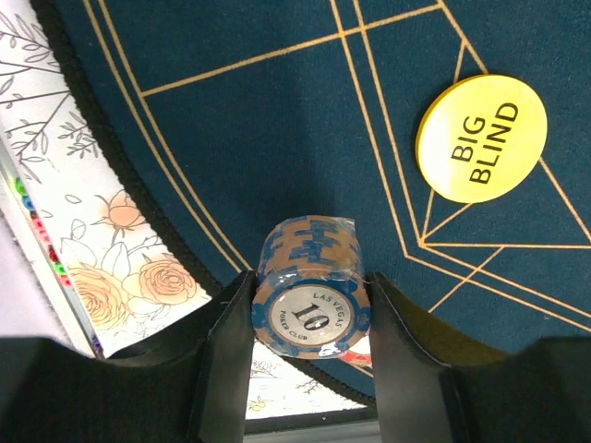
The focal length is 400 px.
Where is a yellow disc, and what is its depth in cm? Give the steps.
Pixel: (484, 125)
Edges: (424, 176), (540, 99)
Apparent size = sqrt((540 - 424)^2 + (176 - 99)^2) = 139 px
Physical size ≈ 5.0 cm
Distance = focal length * physical size / apparent size = 400 * 5.0 / 139 = 14.4 cm
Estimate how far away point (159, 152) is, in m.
0.152
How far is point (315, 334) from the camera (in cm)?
13.1
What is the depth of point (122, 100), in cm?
14.1
